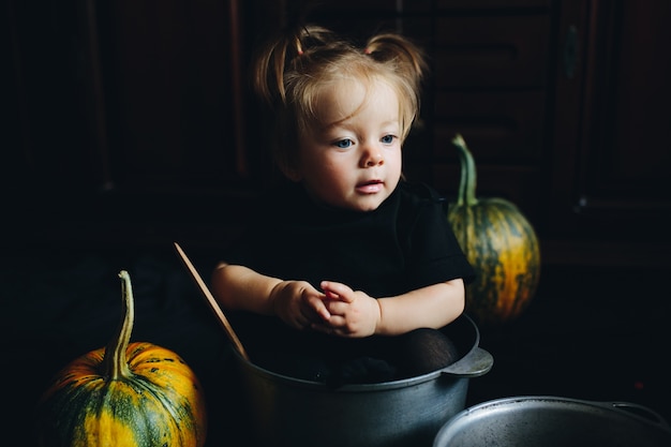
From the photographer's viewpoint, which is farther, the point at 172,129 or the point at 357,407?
the point at 172,129

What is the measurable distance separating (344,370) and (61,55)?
1275mm

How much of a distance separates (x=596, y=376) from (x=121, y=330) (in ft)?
2.49

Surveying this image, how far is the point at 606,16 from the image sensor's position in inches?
51.3

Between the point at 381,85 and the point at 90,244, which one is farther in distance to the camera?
the point at 90,244

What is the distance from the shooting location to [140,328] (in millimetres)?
1227

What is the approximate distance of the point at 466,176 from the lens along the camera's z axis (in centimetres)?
120

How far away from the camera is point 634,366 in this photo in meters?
1.07

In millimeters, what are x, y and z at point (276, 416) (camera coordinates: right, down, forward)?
(-72, 235, 763)

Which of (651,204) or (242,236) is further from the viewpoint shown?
(651,204)

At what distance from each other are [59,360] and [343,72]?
0.73 meters

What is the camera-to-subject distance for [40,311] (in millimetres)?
1311

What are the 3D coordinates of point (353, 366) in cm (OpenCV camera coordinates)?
(2, 17, 74)

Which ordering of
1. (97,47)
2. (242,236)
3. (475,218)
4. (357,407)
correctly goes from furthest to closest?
(97,47) → (475,218) → (242,236) → (357,407)

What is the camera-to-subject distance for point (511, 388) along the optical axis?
102 cm

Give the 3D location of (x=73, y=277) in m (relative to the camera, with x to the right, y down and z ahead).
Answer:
(-0.63, 0.13, 1.50)

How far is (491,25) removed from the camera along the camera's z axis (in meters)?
1.34

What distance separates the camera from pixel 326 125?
81cm

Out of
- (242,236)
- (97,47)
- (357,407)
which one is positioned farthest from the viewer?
(97,47)

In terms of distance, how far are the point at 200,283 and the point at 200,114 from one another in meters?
0.84

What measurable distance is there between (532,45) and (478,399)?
769 mm

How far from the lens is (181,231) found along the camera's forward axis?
1.62 m

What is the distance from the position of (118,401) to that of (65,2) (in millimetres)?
1192
